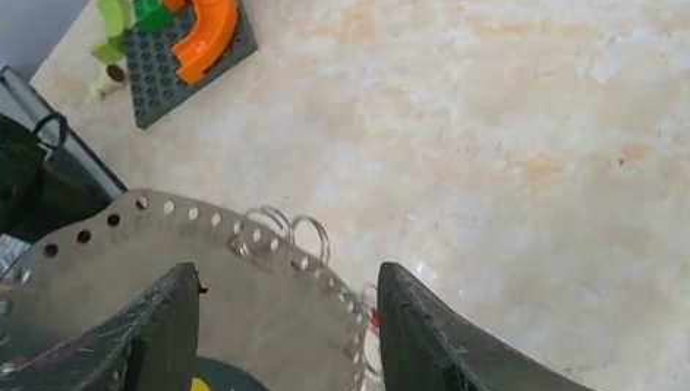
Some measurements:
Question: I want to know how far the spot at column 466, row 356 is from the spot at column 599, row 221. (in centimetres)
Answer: 26.7 cm

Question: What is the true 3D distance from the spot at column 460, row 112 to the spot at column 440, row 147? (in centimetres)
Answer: 2.6 cm

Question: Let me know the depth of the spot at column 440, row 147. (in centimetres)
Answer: 39.5 cm

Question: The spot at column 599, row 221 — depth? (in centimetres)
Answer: 33.3 cm

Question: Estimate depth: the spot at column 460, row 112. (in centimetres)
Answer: 39.9 cm

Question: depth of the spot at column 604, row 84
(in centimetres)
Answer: 36.1 cm

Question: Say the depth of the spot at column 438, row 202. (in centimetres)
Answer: 38.1 cm

